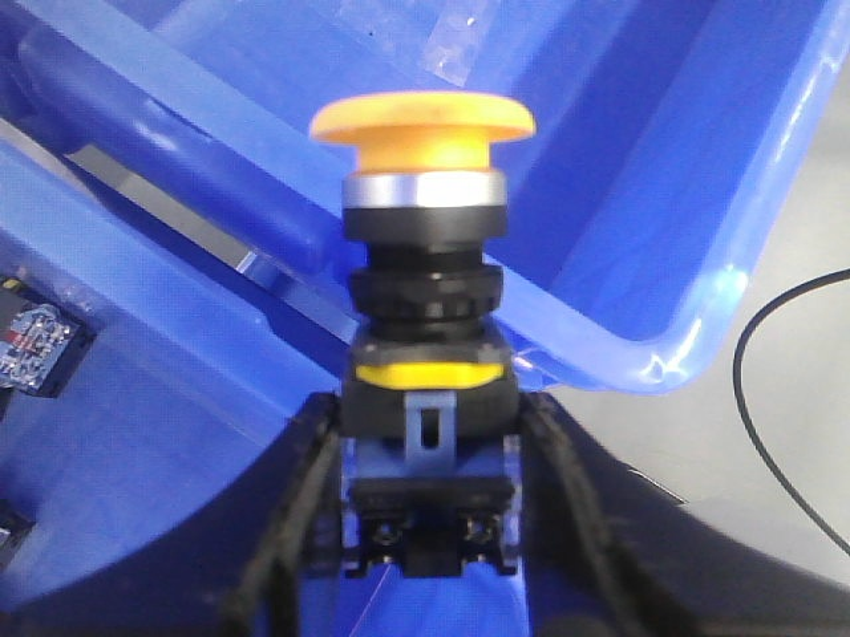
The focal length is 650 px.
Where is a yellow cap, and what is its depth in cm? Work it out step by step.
Position in the image: (415, 132)
Edges: (311, 134), (534, 129)
Size in pixels = √((534 − 311)² + (134 − 129)²) = 223 px
Actual size ≈ 3.7 cm
Distance = focal length × actual size / size in pixels = 650 × 3.7 / 223 = 10.8 cm
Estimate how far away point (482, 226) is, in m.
0.107
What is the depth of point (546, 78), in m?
0.411
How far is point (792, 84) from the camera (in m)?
0.228
